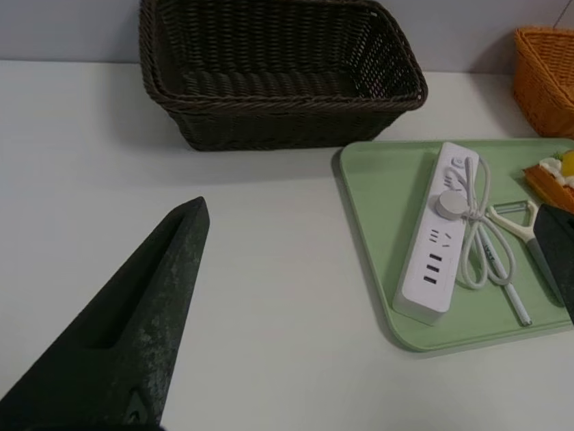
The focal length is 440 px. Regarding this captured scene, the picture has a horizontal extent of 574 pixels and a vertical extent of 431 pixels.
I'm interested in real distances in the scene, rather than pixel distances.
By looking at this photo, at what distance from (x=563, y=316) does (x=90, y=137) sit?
55.1cm

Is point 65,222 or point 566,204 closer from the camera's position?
point 65,222

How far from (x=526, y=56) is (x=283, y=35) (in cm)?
33.9

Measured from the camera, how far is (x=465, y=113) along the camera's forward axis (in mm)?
624

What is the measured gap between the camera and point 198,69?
1.919ft

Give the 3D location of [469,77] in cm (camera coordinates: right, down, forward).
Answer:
(29.4, -22.2, 68.3)

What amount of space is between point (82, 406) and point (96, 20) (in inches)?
22.98

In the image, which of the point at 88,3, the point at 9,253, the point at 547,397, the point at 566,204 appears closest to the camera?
the point at 547,397

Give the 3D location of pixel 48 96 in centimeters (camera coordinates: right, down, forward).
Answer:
(-27.7, -13.8, 55.3)

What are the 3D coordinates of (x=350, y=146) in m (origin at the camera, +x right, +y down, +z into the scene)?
(0.079, -0.084, 0.537)

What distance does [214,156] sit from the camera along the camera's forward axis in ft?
1.71

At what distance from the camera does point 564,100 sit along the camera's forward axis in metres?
0.54

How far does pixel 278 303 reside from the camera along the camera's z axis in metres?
0.42

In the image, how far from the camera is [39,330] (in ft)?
1.26

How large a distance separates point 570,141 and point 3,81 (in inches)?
29.43

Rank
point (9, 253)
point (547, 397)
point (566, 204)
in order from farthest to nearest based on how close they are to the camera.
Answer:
point (566, 204)
point (9, 253)
point (547, 397)

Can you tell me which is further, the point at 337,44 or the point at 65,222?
the point at 337,44

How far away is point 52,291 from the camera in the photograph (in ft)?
1.33

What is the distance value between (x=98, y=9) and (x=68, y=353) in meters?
0.56

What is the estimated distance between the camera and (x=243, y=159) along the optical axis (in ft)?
1.71

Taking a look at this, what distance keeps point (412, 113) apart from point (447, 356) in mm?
350

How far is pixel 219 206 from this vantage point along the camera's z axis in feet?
1.57

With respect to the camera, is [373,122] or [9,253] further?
[373,122]
